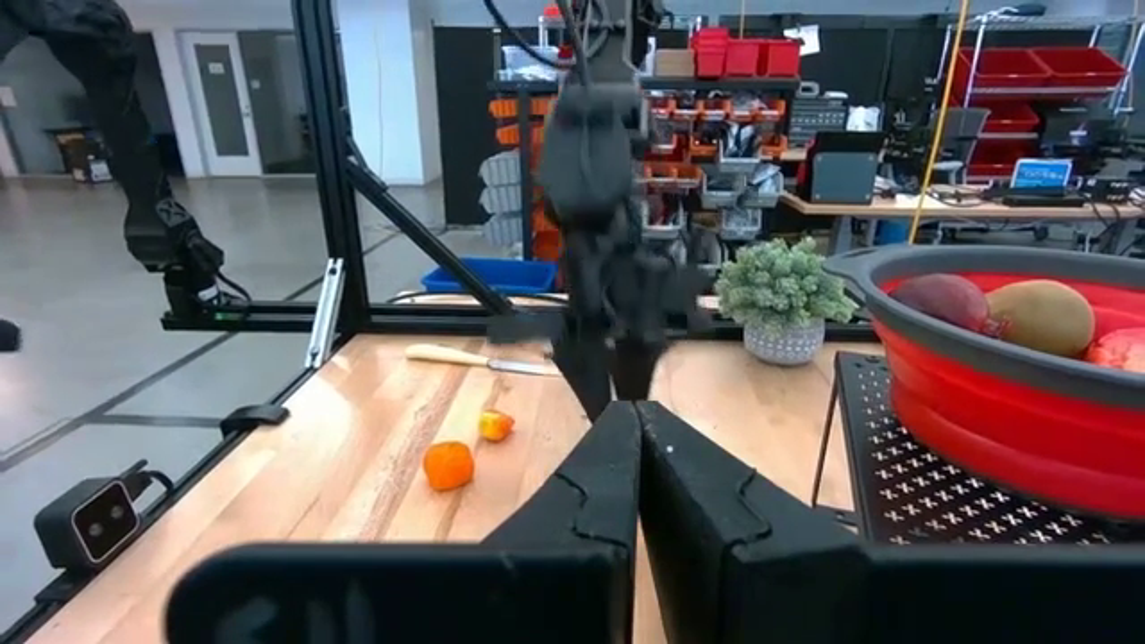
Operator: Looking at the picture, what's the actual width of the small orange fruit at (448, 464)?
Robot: Around 4.1 cm.
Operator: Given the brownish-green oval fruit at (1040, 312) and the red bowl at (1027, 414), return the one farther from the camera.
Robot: The brownish-green oval fruit.
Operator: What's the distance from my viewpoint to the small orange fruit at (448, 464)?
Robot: Around 48.0 cm.
